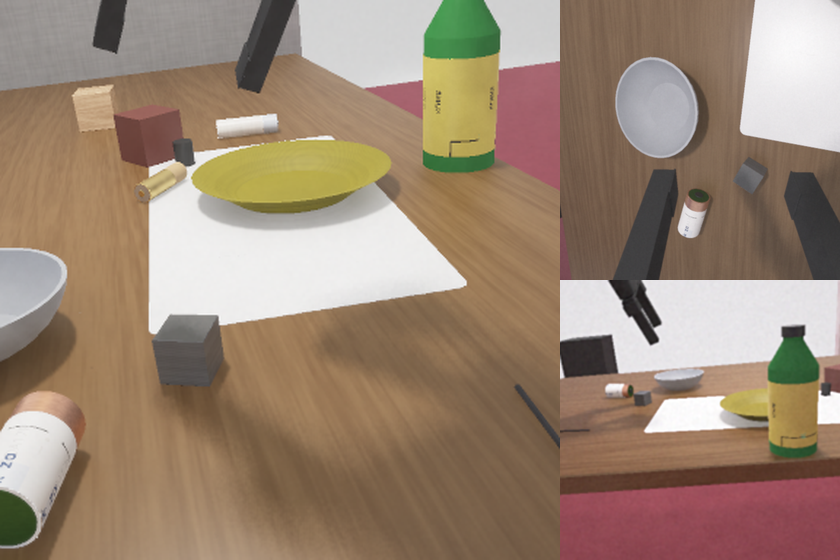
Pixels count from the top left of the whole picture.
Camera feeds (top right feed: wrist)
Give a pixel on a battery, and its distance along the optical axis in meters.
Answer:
(693, 212), 0.299 meters

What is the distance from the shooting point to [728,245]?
0.33m

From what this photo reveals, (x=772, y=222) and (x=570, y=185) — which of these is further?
(x=570, y=185)

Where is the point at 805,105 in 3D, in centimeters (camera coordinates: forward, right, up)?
(23.7, 11.7, 3.8)

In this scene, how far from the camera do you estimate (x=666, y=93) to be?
310 mm

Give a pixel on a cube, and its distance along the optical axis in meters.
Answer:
[750,175], 0.255 meters

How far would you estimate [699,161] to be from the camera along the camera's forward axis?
12.41 inches

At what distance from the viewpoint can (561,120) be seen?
17.10 inches

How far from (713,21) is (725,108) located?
106mm

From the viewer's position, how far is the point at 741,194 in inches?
11.66

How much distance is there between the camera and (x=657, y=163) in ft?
1.15

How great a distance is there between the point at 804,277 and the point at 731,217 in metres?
0.12

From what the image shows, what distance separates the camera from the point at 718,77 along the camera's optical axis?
27.5cm

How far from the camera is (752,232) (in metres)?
0.30

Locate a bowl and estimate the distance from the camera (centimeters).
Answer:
(656, 107), 32.3 centimeters

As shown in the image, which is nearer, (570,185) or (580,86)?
(580,86)

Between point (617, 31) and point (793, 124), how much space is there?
0.28 metres

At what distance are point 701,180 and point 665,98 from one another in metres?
0.13

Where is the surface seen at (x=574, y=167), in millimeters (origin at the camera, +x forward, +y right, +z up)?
(447, -243, -53)
